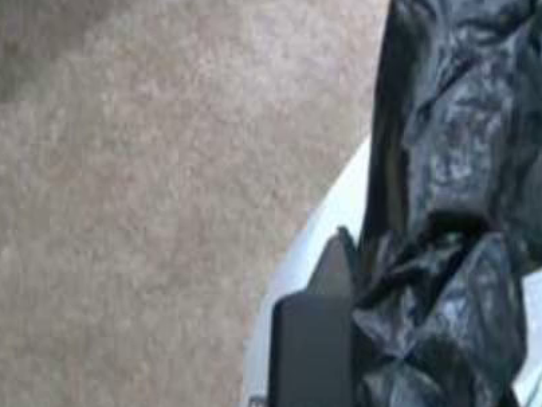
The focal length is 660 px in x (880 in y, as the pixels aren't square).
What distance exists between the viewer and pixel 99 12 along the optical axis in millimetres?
621

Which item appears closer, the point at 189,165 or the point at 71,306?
the point at 71,306

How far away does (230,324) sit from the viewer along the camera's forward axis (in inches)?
20.24

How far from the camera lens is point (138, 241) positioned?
1.719 ft

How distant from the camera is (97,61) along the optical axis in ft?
1.949

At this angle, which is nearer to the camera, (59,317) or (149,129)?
(59,317)

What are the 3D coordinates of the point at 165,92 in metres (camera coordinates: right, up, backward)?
(-0.094, 0.073, -0.601)

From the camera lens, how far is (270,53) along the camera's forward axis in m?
0.665

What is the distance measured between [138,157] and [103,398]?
0.545 feet

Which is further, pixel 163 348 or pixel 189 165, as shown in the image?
pixel 189 165

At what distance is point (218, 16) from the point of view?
665 millimetres

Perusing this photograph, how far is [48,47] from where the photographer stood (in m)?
0.585

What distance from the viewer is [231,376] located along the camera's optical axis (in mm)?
495

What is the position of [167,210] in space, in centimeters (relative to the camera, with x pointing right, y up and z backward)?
(-8.5, -0.5, -54.5)

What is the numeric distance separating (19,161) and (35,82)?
64mm

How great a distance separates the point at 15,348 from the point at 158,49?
257 mm

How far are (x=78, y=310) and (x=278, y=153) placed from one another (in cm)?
21.6

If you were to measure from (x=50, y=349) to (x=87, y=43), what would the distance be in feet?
0.750

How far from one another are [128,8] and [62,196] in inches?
6.92

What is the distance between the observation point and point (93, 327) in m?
0.480

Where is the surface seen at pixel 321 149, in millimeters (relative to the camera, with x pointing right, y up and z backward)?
(48, 37, -627)
